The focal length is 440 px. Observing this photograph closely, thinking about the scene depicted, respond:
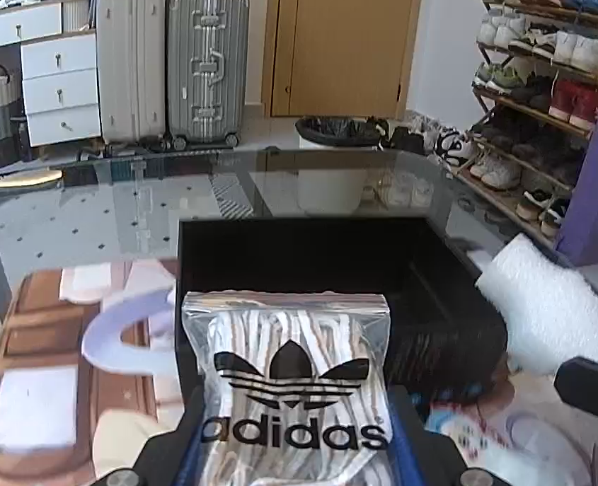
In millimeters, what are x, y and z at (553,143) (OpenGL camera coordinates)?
(1002, 419, -1488)

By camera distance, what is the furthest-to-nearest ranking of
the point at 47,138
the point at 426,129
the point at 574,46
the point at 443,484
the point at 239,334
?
1. the point at 426,129
2. the point at 47,138
3. the point at 574,46
4. the point at 239,334
5. the point at 443,484

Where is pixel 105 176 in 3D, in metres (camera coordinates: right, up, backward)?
(-0.250, 0.091, -0.523)

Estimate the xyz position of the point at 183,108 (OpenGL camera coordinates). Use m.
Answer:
(-0.503, 0.598, -1.805)

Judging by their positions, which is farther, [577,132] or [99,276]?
[577,132]

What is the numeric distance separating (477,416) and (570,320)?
13.2 centimetres

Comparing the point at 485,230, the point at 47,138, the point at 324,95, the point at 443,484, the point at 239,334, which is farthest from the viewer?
the point at 324,95

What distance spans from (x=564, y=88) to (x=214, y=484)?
1675 millimetres

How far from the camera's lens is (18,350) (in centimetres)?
24.5

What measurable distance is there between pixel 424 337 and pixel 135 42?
5.937ft

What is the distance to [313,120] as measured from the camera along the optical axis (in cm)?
140.3

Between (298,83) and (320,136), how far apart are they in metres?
1.303

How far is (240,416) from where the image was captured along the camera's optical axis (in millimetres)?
97

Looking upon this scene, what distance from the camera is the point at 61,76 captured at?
155.8 cm

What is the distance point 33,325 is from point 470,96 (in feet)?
7.526

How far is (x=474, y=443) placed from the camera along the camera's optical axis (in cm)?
17.2

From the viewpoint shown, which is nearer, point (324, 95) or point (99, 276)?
point (99, 276)

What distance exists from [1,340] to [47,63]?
68.23 inches

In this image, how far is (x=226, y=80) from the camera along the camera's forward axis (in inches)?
69.96

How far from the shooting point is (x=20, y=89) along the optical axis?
157.7cm

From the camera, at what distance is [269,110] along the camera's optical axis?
2436mm

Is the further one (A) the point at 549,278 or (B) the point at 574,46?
(B) the point at 574,46

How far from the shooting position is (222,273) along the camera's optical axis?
0.273m
